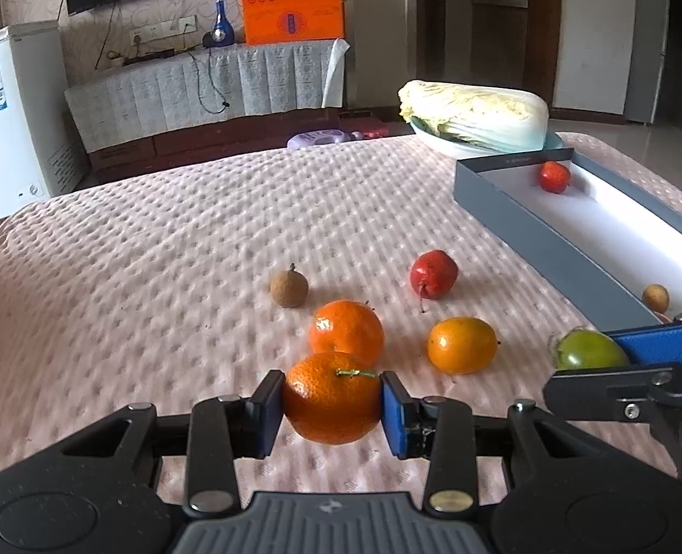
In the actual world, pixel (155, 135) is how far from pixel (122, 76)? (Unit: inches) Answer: 12.4
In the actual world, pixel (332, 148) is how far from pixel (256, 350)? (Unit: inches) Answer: 13.2
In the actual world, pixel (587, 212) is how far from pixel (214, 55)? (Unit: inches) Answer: 61.4
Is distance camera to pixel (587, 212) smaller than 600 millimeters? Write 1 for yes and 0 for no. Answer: 1
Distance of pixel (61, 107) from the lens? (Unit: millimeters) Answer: 1451
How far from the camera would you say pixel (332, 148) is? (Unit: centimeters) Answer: 49.9
